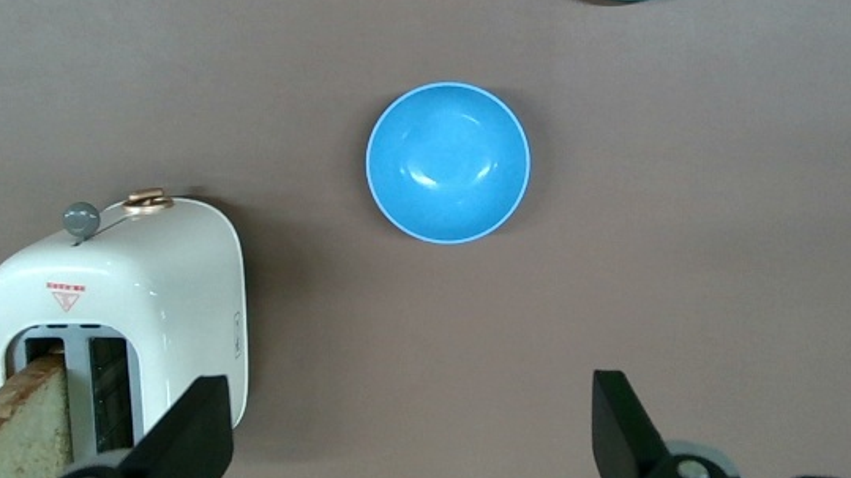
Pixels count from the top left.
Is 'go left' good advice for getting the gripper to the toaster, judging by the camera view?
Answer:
yes
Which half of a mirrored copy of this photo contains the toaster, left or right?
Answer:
right
